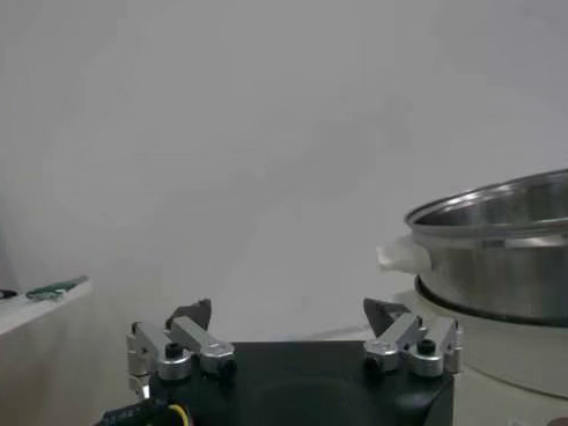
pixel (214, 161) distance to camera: 28 in.
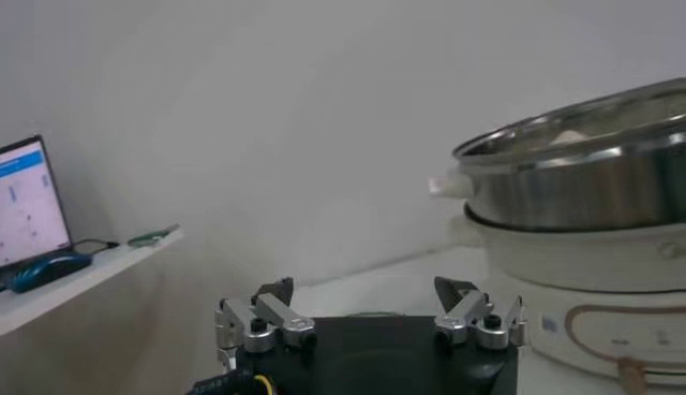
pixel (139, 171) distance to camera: 30 in.
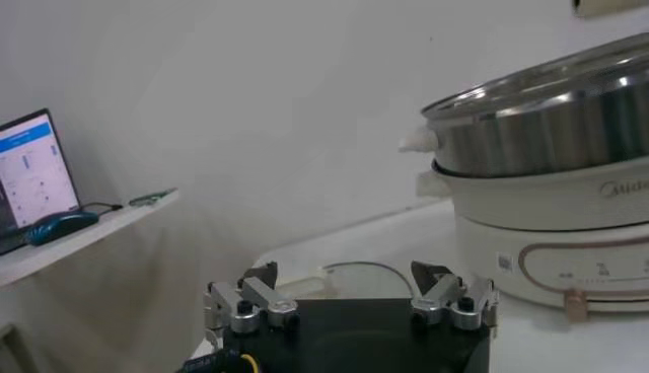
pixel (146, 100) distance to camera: 30 in.
